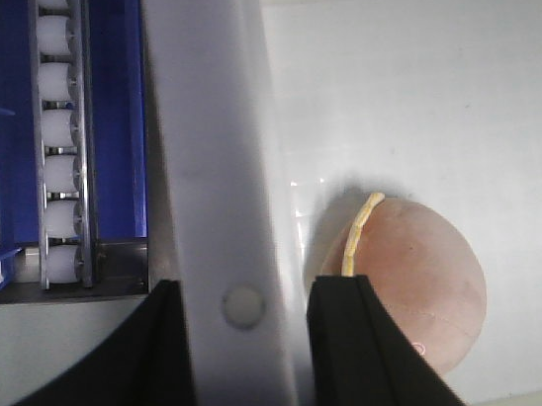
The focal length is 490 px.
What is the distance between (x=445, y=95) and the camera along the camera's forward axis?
308 mm

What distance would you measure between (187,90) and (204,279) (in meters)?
0.025

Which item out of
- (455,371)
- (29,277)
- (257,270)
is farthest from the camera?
(29,277)

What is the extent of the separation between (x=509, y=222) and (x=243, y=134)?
0.975ft

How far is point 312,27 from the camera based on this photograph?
0.981 ft

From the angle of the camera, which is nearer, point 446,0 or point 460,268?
point 460,268

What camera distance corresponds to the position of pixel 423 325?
0.226 m

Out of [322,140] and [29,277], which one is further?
[29,277]

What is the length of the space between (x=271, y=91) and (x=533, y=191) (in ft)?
0.595

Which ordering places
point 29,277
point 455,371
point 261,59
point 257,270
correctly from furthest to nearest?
point 29,277, point 455,371, point 261,59, point 257,270

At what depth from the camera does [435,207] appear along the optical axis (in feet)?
1.015

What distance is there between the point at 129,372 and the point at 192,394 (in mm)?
11

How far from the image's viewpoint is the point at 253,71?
0.216 ft

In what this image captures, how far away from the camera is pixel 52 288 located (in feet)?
1.245

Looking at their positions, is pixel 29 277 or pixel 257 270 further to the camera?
pixel 29 277

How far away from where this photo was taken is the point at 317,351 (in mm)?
90

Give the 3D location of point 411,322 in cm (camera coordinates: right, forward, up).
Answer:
(6.3, 22.2, -5.3)

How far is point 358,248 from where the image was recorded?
0.243 metres

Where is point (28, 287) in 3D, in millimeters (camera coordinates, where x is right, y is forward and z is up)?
(-187, 379, -66)

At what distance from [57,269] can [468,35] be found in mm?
337

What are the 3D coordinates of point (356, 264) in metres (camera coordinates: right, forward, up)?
(0.041, 0.236, -0.029)

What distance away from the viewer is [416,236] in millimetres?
246

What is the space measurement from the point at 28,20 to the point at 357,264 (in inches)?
12.11
